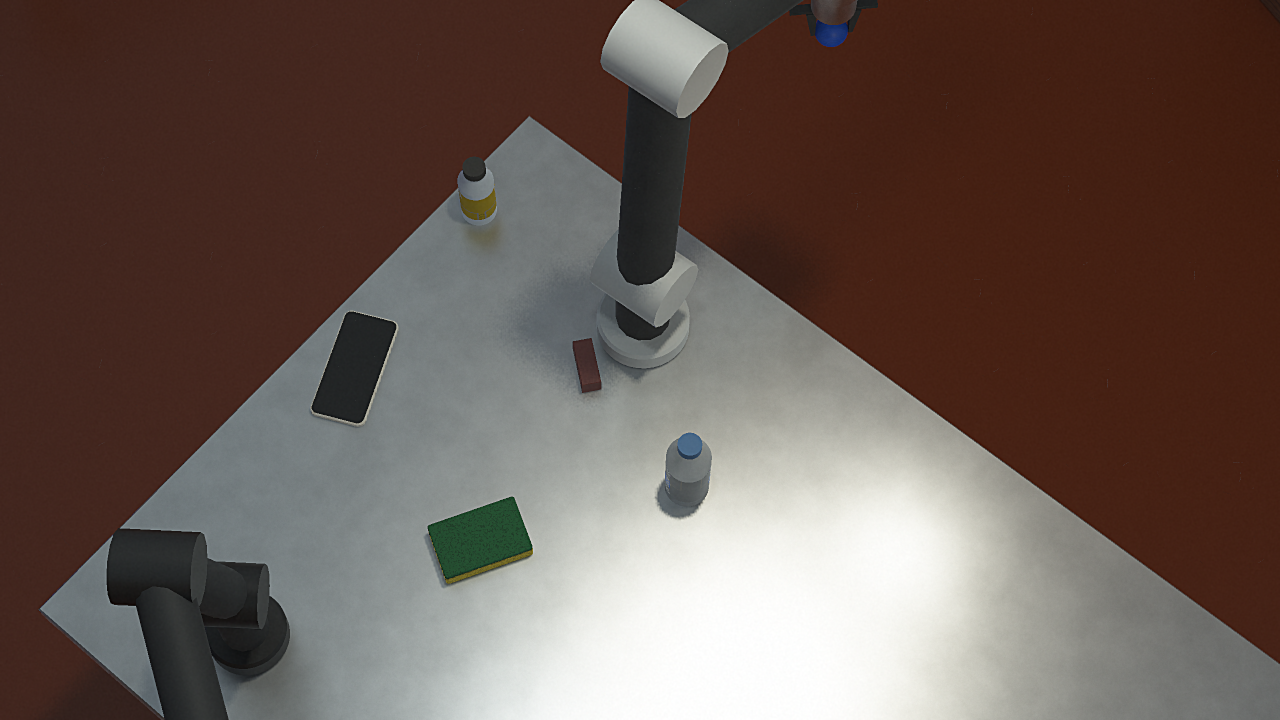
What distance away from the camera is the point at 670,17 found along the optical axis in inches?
88.27

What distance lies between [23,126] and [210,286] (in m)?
0.47

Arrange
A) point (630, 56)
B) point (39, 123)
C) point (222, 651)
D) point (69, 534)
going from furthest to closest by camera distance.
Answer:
point (39, 123), point (69, 534), point (222, 651), point (630, 56)

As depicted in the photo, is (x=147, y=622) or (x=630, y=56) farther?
(x=630, y=56)

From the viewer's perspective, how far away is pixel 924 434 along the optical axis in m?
2.76

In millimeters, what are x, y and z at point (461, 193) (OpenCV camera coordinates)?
(-234, -218, 2816)

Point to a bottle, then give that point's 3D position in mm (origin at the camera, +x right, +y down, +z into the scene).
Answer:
[477,192], at (-211, -218, 2801)

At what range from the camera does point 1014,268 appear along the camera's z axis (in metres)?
3.62

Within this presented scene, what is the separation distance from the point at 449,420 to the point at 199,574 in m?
0.67

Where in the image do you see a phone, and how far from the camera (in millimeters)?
[354,368], 2779 millimeters

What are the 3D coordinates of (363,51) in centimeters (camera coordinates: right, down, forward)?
(-48.7, -54.3, 379.0)

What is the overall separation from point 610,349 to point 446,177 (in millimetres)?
1002

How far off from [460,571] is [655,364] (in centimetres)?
37.5

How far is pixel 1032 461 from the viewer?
11.397ft

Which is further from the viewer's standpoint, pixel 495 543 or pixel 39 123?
pixel 39 123

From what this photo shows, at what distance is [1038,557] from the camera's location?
268.7 centimetres

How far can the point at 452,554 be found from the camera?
8.714 feet

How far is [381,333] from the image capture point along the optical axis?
9.187 ft

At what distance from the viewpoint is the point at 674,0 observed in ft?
12.60
